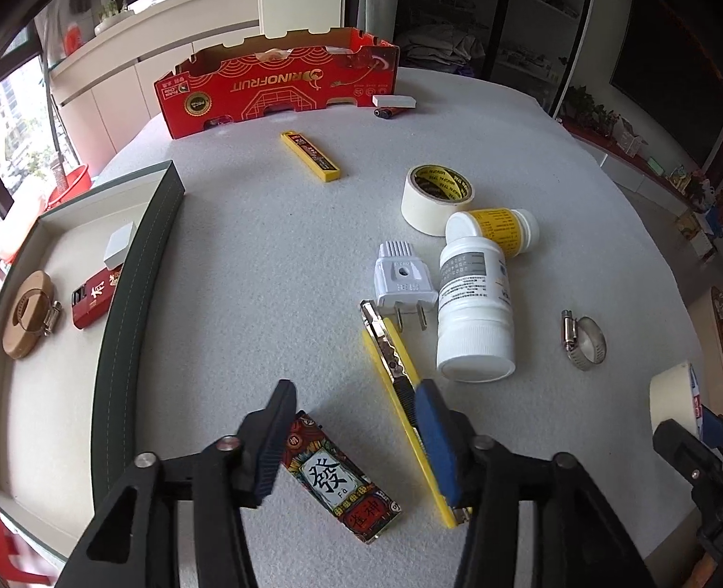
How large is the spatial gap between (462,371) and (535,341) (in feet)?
0.21

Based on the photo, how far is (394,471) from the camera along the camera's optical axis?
0.12m

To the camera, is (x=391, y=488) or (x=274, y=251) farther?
(x=274, y=251)

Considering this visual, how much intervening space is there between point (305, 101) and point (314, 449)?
361 millimetres

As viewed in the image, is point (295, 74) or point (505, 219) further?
point (295, 74)

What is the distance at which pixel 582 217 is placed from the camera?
0.779ft

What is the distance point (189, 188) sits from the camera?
22.0 centimetres

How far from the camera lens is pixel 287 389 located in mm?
106

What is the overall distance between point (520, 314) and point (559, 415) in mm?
69

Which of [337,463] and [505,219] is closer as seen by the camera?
[337,463]

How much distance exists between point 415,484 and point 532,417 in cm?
7.6

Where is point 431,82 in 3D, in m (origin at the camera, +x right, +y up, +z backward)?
(0.128, 0.383, -0.415)

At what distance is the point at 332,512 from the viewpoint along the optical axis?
98 mm

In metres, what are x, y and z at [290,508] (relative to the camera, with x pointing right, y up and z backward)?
(-0.032, -0.098, -0.105)

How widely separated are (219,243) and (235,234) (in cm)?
1.3

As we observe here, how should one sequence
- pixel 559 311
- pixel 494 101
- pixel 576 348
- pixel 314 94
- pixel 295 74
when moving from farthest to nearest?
pixel 494 101 > pixel 314 94 > pixel 295 74 > pixel 559 311 > pixel 576 348

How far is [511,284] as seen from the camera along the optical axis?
0.592 ft

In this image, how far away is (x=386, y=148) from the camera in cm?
26.1

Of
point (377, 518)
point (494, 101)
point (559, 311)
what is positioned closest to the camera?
point (377, 518)

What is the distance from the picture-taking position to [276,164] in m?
0.24

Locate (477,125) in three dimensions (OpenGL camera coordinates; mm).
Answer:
(153, 224, -319)

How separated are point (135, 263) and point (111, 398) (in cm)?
8.4

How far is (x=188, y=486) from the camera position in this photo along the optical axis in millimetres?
58
